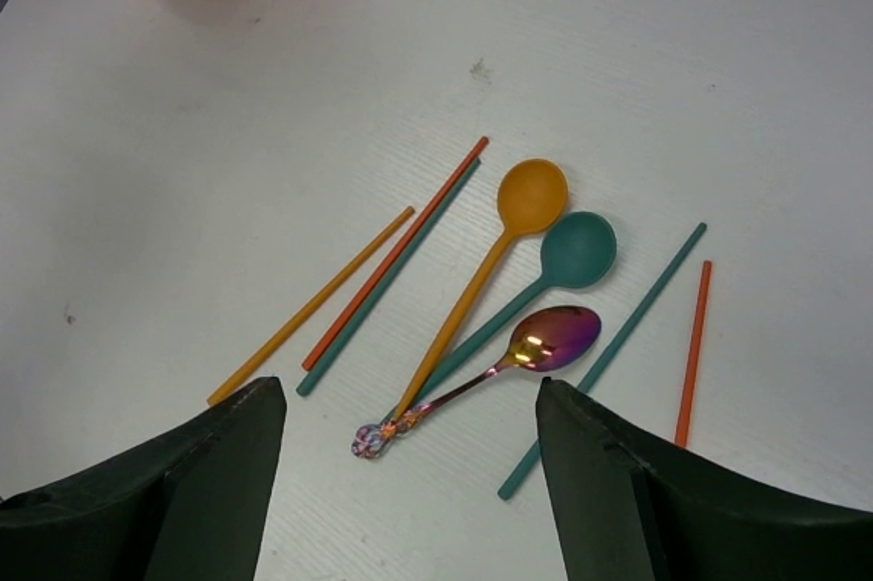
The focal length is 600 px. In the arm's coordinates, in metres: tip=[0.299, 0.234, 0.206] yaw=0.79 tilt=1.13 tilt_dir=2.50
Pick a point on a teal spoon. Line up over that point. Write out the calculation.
Teal spoon: pixel (580, 241)
Going straight down, the gripper lands at: (521, 429)
Gap right in the image ≈ 0.041 m
Gap up in the image ≈ 0.100 m
Image right, in the arm's axes = (cos(yaw), sin(yaw)) = (cos(0.79), sin(0.79)) = (0.704, 0.710)
Image up, in the arm's axes = (-sin(yaw), cos(yaw)) = (-0.710, 0.704)
Move = gap right × image right + gap up × image up = 0.041 × (0.704, 0.710) + 0.100 × (-0.710, 0.704) = (-0.042, 0.100) m
Goal = tip + move = (0.299, 0.234) + (-0.042, 0.100) = (0.257, 0.334) m
Length of the move = √((-0.042)² + 0.100²) = 0.108 m
Lined up already (within 0.02 m)? 0.108 ≥ 0.02, so no
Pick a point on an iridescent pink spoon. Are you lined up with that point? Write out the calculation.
Iridescent pink spoon: pixel (553, 336)
Going straight down, the gripper lands at: (521, 429)
Gap right in the image ≈ 0.022 m
Gap up in the image ≈ 0.049 m
Image right, in the arm's axes = (cos(yaw), sin(yaw)) = (cos(0.79), sin(0.79)) = (0.704, 0.710)
Image up, in the arm's axes = (-sin(yaw), cos(yaw)) = (-0.710, 0.704)
Move = gap right × image right + gap up × image up = 0.022 × (0.704, 0.710) + 0.049 × (-0.710, 0.704) = (-0.019, 0.050) m
Goal = tip + move = (0.299, 0.234) + (-0.019, 0.050) = (0.280, 0.284) m
Length of the move = √((-0.019)² + 0.050²) = 0.053 m
Lined up (within 0.02 m)? 0.053 ≥ 0.02, so no
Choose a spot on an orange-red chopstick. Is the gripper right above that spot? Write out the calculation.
Orange-red chopstick: pixel (336, 328)
Going straight down, the gripper lands at: (521, 429)
Gap right in the image ≈ -0.112 m
Gap up in the image ≈ 0.065 m
Image right, in the arm's axes = (cos(yaw), sin(yaw)) = (cos(0.79), sin(0.79)) = (0.704, 0.710)
Image up, in the arm's axes = (-sin(yaw), cos(yaw)) = (-0.710, 0.704)
Move = gap right × image right + gap up × image up = -0.112 × (0.704, 0.710) + 0.065 × (-0.710, 0.704) = (-0.125, -0.034) m
Goal = tip + move = (0.299, 0.234) + (-0.125, -0.034) = (0.174, 0.200) m
Length of the move = √((-0.125)² + (-0.034)²) = 0.130 m
Lined up (within 0.02 m)? 0.130 ≥ 0.02, so no
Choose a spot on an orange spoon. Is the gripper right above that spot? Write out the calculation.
Orange spoon: pixel (531, 195)
Going straight down, the gripper lands at: (521, 429)
Gap right in the image ≈ 0.015 m
Gap up in the image ≈ 0.132 m
Image right, in the arm's axes = (cos(yaw), sin(yaw)) = (cos(0.79), sin(0.79)) = (0.704, 0.710)
Image up, in the arm's axes = (-sin(yaw), cos(yaw)) = (-0.710, 0.704)
Move = gap right × image right + gap up × image up = 0.015 × (0.704, 0.710) + 0.132 × (-0.710, 0.704) = (-0.083, 0.104) m
Goal = tip + move = (0.299, 0.234) + (-0.083, 0.104) = (0.216, 0.338) m
Length of the move = √((-0.083)² + 0.104²) = 0.133 m
Lined up (within 0.02 m)? 0.133 ≥ 0.02, so no
